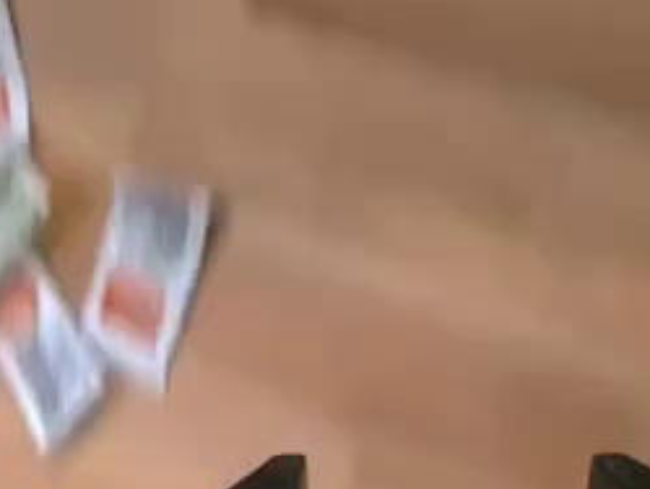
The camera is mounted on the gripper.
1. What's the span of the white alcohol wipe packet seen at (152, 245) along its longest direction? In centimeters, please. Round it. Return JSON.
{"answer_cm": 5}
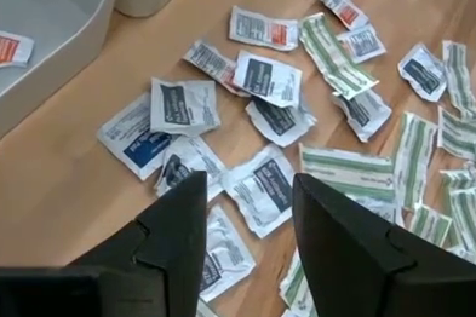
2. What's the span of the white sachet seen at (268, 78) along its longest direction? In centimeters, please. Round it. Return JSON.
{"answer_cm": 6}
